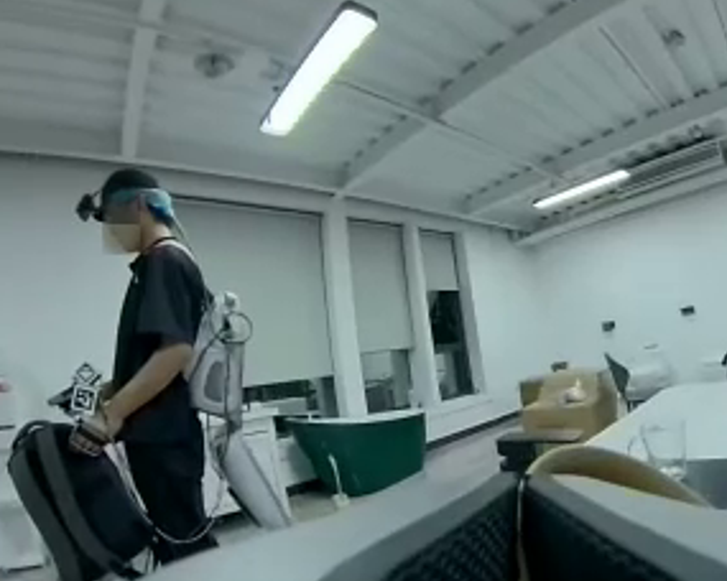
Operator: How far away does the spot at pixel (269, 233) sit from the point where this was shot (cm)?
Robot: 378.7 centimetres
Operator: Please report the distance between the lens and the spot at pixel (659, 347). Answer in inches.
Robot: 151.2 inches
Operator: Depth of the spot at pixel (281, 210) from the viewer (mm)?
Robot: 3889 millimetres
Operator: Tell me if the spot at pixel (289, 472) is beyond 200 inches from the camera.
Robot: no
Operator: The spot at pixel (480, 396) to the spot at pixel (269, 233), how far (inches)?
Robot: 119.7 inches
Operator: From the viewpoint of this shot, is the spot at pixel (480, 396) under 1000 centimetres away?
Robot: yes
